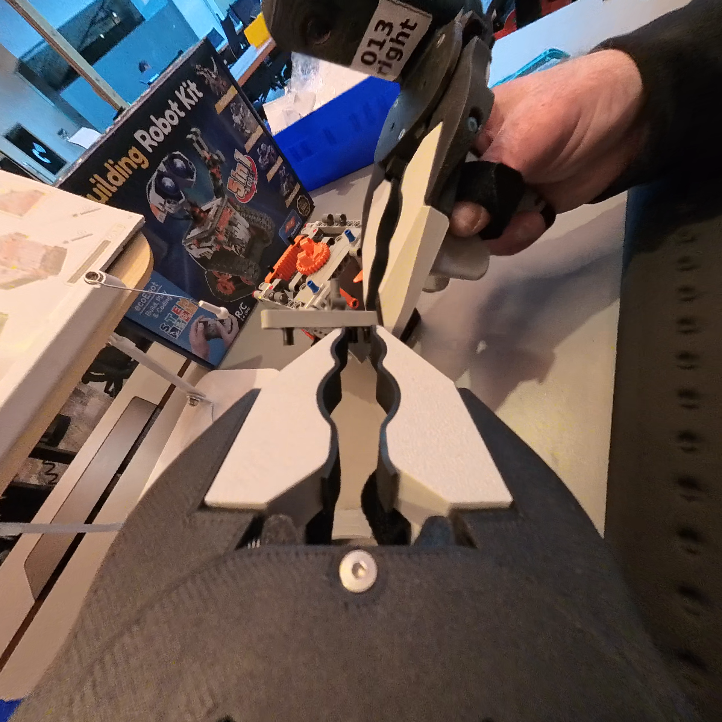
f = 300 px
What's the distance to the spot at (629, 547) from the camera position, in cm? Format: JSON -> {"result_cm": 13.8}
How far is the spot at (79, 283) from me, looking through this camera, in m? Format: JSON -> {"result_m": 0.219}
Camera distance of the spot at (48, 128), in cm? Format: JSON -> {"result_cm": 476.2}
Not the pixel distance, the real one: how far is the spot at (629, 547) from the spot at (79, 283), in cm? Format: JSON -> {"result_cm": 36.4}
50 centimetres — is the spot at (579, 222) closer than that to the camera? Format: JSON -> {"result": true}
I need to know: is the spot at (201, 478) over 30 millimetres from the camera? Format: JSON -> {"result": true}
